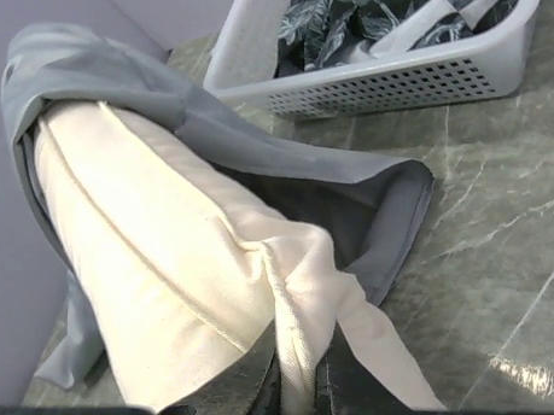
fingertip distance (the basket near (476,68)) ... 11.8 inches
